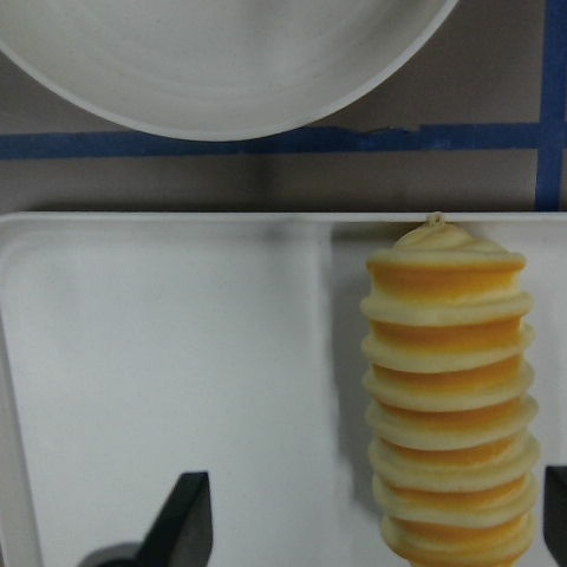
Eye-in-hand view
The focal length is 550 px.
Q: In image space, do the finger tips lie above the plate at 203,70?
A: No.
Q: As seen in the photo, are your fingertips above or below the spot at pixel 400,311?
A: Below.
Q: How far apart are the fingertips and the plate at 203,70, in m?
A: 0.157 meters.
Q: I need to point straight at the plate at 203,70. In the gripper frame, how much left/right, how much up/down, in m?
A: Left 0.060 meters, then up 0.132 meters.
